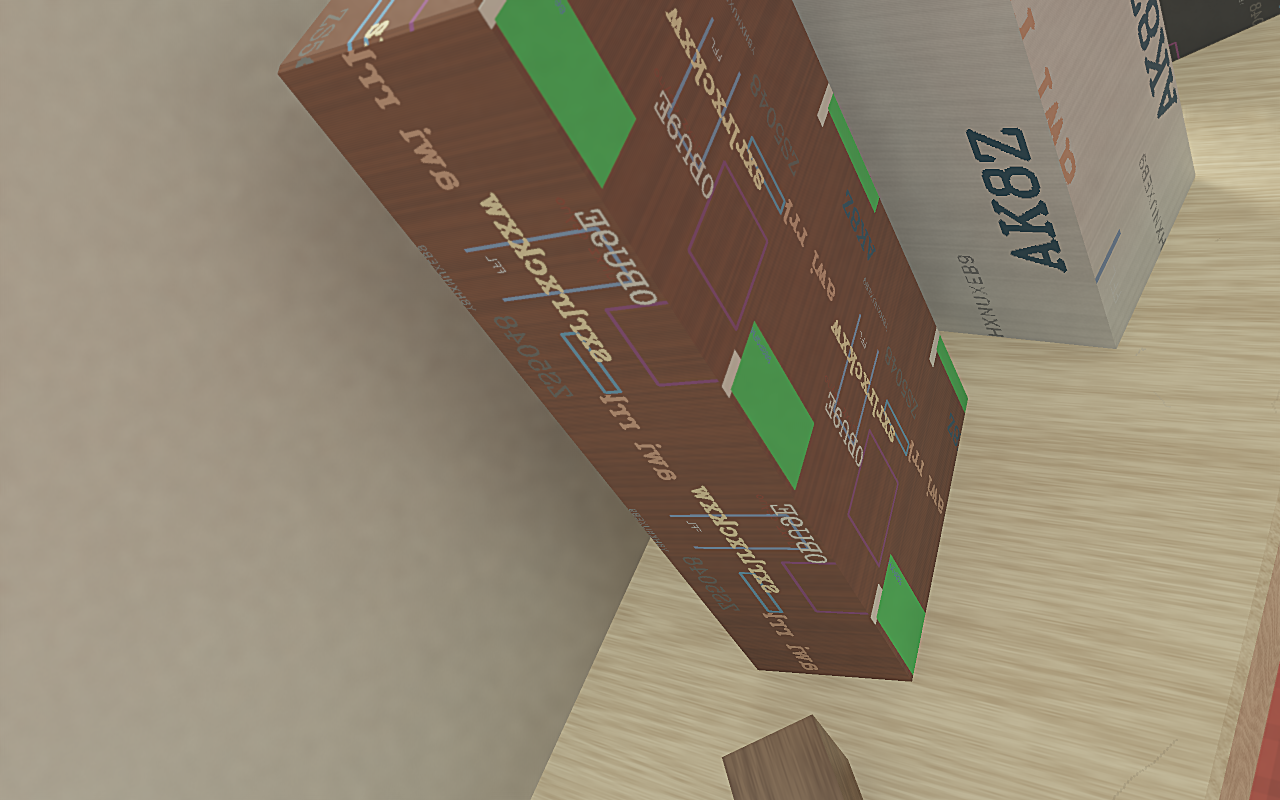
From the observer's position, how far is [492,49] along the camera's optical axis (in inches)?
6.19

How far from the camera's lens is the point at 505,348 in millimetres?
213

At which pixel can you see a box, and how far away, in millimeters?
(676, 286), 190 millimeters

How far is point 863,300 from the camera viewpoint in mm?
256

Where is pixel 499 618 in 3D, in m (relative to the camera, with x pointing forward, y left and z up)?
(0.287, 0.034, -0.054)

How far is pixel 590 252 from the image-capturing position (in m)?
0.184

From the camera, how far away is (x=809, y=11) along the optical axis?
265mm

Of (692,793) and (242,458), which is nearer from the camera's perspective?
(242,458)

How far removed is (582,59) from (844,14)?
110 millimetres

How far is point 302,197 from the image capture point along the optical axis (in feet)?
0.781

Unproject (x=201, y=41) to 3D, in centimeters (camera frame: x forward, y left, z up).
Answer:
(21.9, 8.2, 6.7)

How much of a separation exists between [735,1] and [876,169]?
0.304 feet

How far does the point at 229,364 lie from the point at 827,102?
133 millimetres

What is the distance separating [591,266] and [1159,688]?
15.0 centimetres

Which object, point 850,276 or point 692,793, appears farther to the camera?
point 692,793

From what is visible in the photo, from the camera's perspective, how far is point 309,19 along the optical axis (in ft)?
0.784

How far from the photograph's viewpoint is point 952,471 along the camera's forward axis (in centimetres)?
29.9
